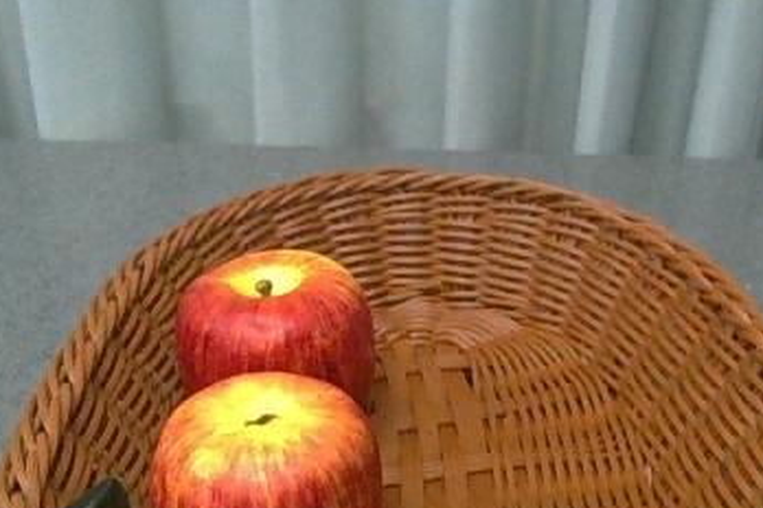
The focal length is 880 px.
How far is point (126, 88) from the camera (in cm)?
64.5
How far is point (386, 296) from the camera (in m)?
0.42
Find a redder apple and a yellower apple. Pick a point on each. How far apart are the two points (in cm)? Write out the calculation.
Redder apple: at (277, 325), depth ≈ 28.7 cm
Yellower apple: at (268, 500), depth ≈ 22.6 cm
Offset across the image ≈ 4.5 cm
Depth offset = 28.7 − 22.6 = 6.1 cm
Total distance = √(offset across the image² + depth offset²) = √(4.5² + 6.1²) = 7.6 cm
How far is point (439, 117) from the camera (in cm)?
66.6
